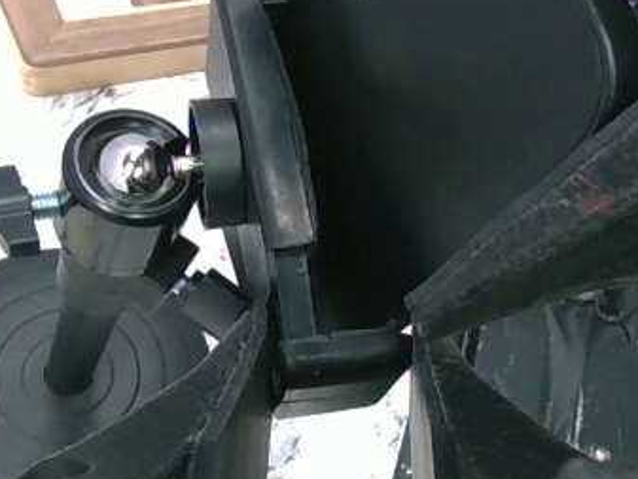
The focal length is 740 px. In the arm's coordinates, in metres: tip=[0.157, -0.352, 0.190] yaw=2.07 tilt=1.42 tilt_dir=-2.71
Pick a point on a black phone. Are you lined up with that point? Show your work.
Black phone: at (457, 31)
Going straight down, the gripper lands at: (344, 333)
Offset right in the picture ≈ -0.006 m, ignoring height (the point only appears right of the landing spot because of the viewpoint)
Offset up in the picture ≈ 0.023 m
Picture right, in the arm's axes = (cos(yaw), sin(yaw)) = (cos(2.07), sin(2.07)) = (-0.479, 0.878)
Picture up, in the arm's axes = (-sin(yaw), cos(yaw)) = (-0.878, -0.479)
Move = offset right × picture right + offset up × picture up = -0.006 × (-0.479, 0.878) + 0.023 × (-0.878, -0.479) = (-0.017, -0.016) m
Target = tip + move = (0.157, -0.352) + (-0.017, -0.016) = (0.140, -0.368) m
Distance to move = √((-0.017)² + (-0.016)²) = 0.023 m
Lined up (within 0.02 m)? 0.023 ≥ 0.02, so no
